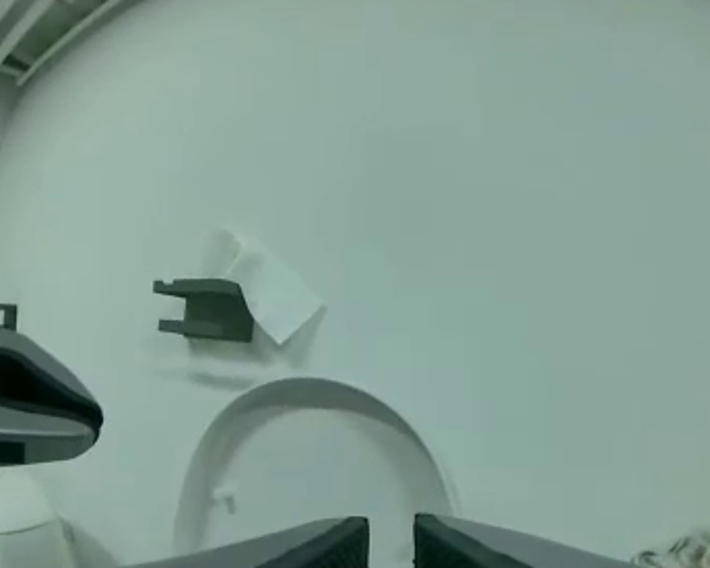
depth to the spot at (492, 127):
525 mm
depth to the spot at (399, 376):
477 mm
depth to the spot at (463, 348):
460 mm
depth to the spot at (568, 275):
438 mm
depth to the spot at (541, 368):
419 mm
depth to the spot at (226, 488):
340 mm
